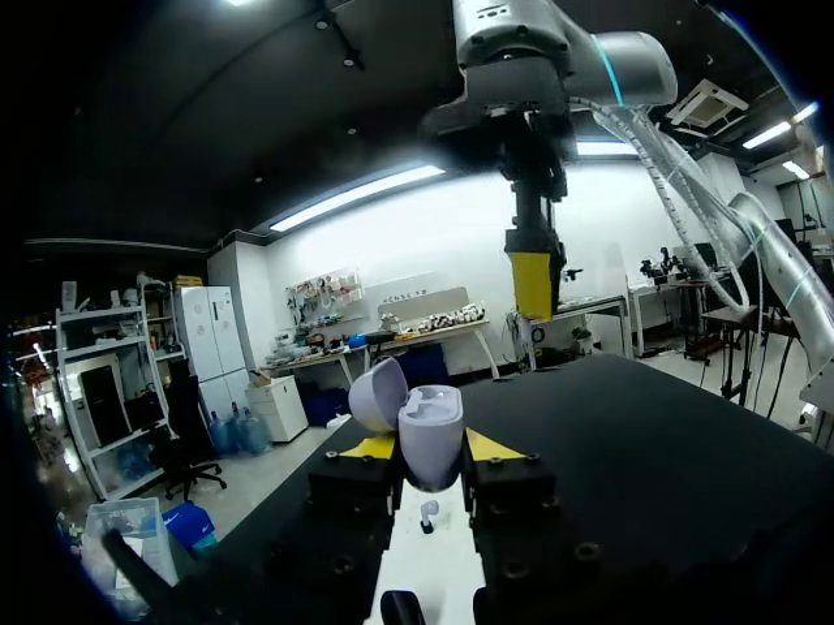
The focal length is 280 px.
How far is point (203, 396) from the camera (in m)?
2.10
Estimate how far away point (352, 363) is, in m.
2.96
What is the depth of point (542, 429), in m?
0.37
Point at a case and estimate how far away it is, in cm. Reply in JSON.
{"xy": [430, 419], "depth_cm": 9.0}
